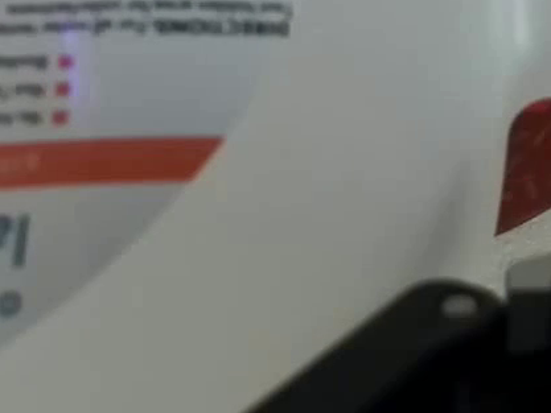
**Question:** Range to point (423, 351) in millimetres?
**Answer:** 110 millimetres

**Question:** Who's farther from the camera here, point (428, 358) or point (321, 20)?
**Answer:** point (321, 20)

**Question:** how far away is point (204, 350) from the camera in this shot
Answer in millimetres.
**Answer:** 155 millimetres

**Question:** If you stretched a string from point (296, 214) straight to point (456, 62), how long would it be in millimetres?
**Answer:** 38 millimetres

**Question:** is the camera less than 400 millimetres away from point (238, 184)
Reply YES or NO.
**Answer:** YES

